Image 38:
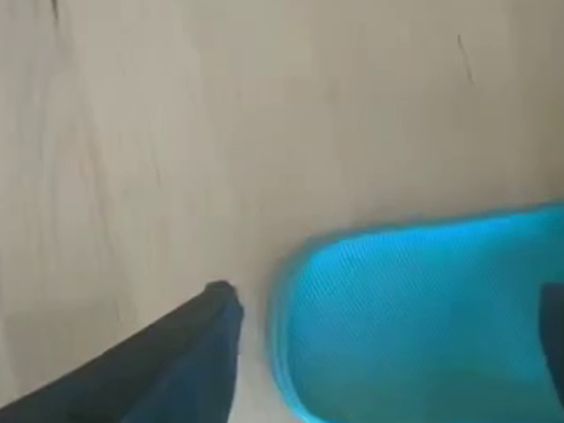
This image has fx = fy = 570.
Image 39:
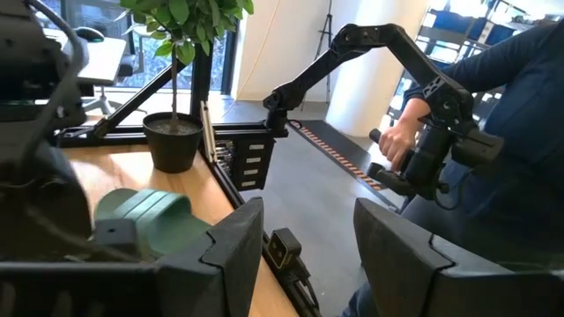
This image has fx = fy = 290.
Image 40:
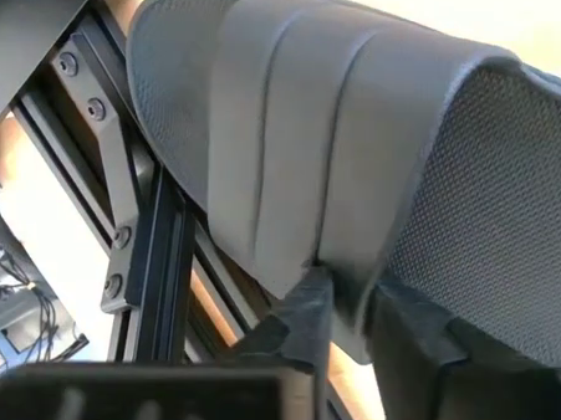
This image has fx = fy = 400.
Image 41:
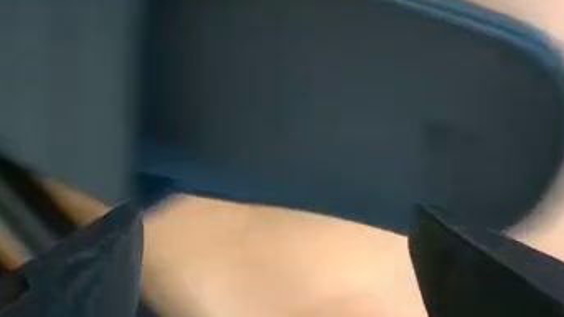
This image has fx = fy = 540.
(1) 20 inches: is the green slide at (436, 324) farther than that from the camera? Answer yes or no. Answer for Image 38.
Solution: No.
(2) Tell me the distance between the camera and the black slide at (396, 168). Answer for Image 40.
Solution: 3.4 inches.
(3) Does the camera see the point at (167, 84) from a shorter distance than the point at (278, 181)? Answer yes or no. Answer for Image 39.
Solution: Yes.
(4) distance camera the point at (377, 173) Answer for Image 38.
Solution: 9.6 inches.
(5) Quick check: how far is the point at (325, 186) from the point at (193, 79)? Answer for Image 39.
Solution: 68.7 inches.
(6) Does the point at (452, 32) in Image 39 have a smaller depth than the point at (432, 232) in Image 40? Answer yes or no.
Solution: No.
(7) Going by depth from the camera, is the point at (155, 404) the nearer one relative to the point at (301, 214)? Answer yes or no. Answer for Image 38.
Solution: Yes.
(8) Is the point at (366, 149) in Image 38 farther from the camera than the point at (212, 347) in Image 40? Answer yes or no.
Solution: Yes.
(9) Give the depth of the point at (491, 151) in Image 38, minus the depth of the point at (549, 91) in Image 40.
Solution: 6.4 inches.
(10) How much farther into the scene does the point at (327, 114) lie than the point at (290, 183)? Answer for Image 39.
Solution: 58.8 inches.
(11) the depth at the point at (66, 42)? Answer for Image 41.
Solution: 5.4 inches.
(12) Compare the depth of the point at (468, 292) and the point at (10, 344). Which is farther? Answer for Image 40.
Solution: The point at (10, 344).
